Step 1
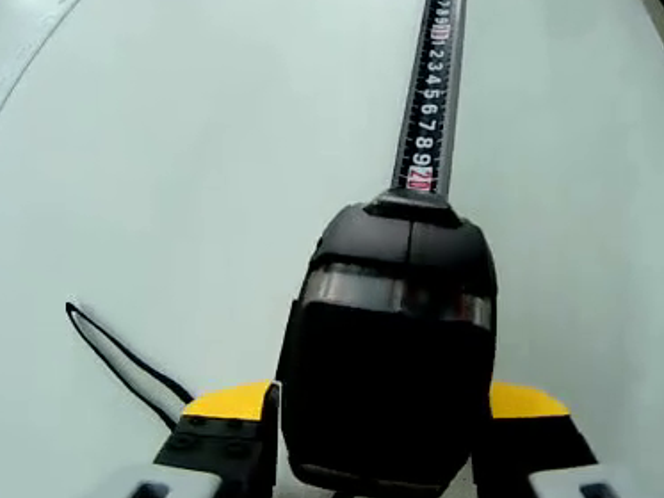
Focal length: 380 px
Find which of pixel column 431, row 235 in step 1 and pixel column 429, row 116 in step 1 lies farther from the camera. pixel column 429, row 116 in step 1
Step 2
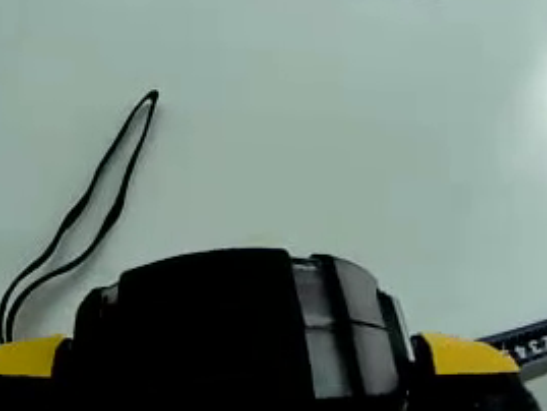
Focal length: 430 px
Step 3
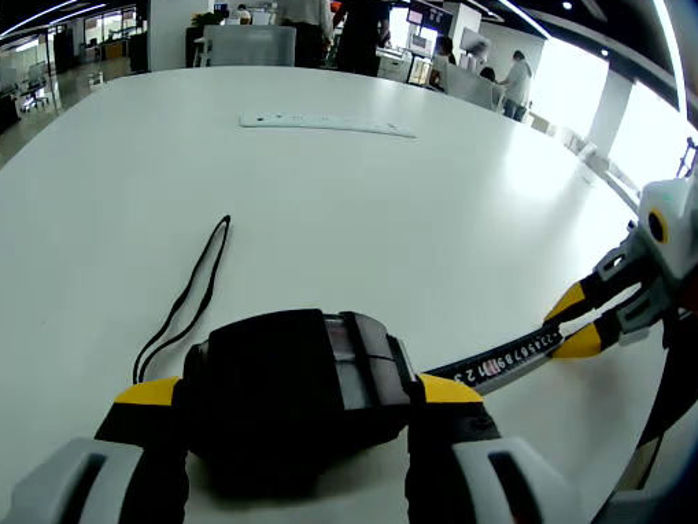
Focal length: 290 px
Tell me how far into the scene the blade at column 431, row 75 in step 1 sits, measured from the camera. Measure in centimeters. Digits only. 17.1
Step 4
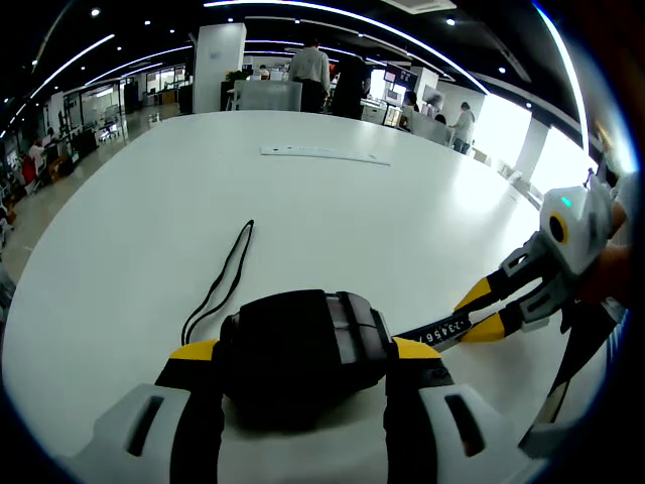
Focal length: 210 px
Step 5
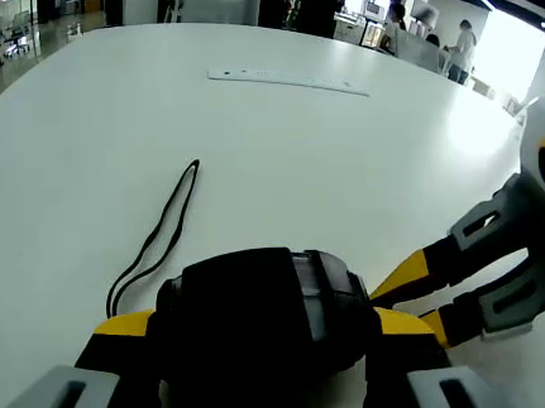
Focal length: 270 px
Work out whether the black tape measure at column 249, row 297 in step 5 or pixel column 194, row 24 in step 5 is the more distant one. pixel column 194, row 24 in step 5
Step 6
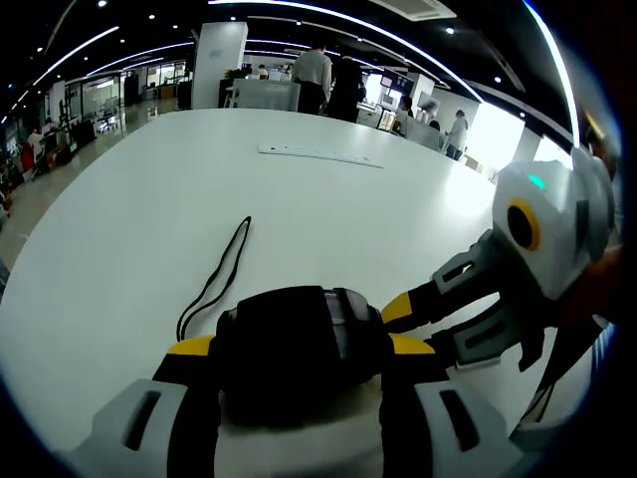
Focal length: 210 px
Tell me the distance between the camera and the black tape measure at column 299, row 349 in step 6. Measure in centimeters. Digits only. 6.7
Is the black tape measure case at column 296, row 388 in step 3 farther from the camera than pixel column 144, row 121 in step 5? No.
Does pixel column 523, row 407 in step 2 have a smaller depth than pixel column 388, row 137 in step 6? Yes.
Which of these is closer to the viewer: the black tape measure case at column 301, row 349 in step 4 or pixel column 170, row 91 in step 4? black tape measure case at column 301, row 349 in step 4
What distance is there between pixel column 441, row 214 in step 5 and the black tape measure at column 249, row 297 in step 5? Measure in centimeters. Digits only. 25.6
